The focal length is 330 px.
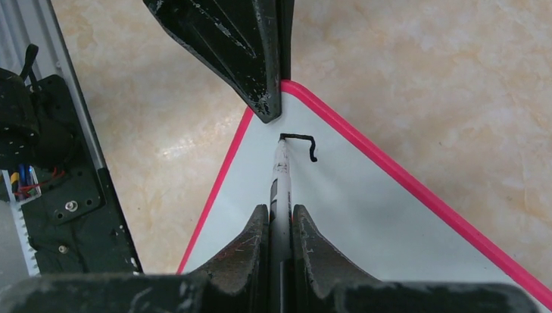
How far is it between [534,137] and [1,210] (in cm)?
68.1

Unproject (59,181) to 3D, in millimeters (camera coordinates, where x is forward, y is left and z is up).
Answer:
(432, 278, -32)

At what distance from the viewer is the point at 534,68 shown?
39.6 centimetres

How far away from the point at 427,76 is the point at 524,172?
0.537ft

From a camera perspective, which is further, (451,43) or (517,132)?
(451,43)

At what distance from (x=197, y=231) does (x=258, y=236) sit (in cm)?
21.4

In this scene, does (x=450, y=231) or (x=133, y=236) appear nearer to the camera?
(x=450, y=231)

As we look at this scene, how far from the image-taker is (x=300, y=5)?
454 millimetres

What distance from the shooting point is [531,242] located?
355 millimetres

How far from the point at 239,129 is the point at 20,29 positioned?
1.568 ft

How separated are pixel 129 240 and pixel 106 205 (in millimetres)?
55

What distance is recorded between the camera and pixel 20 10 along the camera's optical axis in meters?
0.504

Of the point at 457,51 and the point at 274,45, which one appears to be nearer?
the point at 274,45

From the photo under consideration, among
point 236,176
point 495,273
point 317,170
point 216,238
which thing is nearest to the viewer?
point 495,273

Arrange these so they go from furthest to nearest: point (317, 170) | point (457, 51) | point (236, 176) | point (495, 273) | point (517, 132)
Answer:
1. point (457, 51)
2. point (517, 132)
3. point (236, 176)
4. point (317, 170)
5. point (495, 273)

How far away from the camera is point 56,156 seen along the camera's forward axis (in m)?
0.411

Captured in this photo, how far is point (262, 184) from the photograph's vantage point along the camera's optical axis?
22.2cm

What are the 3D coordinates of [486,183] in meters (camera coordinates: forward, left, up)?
(0.375, -0.252, -0.032)

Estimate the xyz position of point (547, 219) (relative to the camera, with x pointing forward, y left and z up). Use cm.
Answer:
(35.8, -31.7, -7.3)

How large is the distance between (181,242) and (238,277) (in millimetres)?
364

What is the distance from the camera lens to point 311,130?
179mm

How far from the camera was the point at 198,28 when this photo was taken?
6.76 inches

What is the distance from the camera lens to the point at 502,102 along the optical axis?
392 mm
